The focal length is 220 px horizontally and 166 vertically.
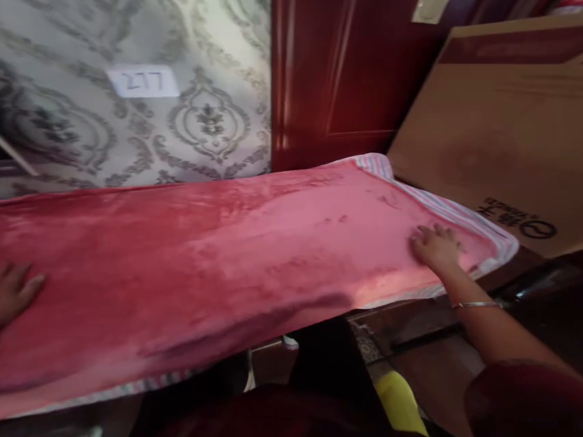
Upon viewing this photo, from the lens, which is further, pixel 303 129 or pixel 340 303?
pixel 303 129

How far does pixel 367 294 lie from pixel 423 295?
0.431 m

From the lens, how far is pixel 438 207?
26.59 inches

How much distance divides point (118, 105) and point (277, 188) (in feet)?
1.547

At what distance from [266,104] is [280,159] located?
218mm

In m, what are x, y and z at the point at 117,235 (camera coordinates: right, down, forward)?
(-0.387, 0.048, 0.467)

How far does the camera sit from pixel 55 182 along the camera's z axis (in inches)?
23.27

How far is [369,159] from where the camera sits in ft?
2.928

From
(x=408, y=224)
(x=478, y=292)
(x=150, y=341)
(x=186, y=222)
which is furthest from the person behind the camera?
(x=408, y=224)

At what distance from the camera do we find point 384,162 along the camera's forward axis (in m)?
0.875

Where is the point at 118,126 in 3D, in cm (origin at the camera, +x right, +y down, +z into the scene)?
(-44.2, -30.9, 53.2)

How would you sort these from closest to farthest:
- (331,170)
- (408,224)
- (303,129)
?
(408,224) < (303,129) < (331,170)

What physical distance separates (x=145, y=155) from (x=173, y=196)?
179 mm

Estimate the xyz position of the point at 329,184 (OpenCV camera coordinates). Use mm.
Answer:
(124, -148, 729)

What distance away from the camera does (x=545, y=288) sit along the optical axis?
2.760 ft

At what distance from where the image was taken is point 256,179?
0.729 metres

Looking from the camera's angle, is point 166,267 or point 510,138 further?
point 510,138

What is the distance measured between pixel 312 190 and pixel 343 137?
294mm

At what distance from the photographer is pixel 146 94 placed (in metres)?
0.495

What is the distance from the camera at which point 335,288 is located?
15.68 inches

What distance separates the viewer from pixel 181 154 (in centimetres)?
63.6

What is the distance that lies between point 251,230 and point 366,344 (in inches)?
35.90

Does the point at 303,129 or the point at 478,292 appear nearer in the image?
the point at 478,292
